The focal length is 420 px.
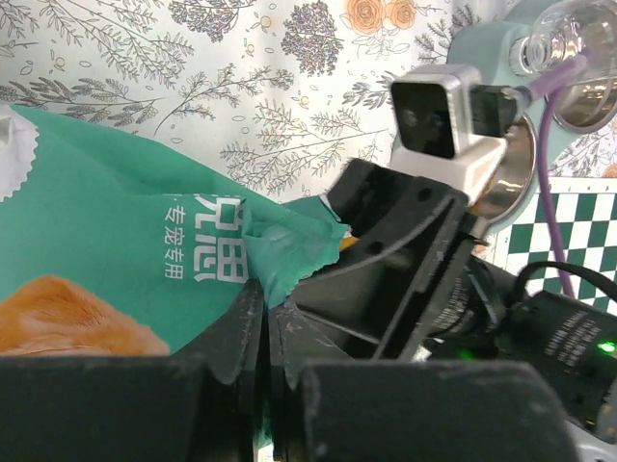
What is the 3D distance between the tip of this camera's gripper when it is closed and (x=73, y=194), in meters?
0.083

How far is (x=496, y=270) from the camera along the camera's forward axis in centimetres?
25.7

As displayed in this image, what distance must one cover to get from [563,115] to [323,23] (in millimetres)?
270

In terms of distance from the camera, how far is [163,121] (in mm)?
323

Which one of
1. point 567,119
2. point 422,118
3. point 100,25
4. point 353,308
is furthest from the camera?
point 567,119

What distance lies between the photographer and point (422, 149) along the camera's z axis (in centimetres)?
22.9

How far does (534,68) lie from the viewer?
0.400 metres

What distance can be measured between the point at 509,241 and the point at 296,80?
331mm

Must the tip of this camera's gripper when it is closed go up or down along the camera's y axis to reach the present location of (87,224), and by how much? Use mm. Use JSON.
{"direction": "up", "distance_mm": 23}

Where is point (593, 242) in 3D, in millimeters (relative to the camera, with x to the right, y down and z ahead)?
(386, 15, 596)

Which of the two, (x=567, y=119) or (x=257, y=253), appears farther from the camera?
(x=567, y=119)

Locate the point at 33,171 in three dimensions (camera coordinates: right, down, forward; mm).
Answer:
(-108, -23, 153)

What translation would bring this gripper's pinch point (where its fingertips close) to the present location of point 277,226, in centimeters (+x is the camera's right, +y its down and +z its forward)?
(0.4, -2.2, 0.6)

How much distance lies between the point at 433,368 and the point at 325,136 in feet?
1.210

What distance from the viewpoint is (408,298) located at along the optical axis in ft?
0.627

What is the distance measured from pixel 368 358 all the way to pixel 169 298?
0.314 feet

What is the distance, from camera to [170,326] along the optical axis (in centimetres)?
15.7

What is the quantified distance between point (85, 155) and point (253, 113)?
8.49 inches

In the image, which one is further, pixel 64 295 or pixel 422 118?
pixel 422 118

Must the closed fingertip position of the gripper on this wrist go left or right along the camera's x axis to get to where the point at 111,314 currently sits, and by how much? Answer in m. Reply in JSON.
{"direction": "left", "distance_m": 0.064}

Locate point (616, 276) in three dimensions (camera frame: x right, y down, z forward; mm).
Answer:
(444, 67, 636)

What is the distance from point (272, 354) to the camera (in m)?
0.082

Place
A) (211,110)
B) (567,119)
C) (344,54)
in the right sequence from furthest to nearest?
1. (567,119)
2. (344,54)
3. (211,110)

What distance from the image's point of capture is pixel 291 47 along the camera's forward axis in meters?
0.359

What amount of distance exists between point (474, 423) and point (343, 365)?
10 mm

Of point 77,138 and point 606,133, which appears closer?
point 77,138

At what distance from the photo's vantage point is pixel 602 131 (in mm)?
561
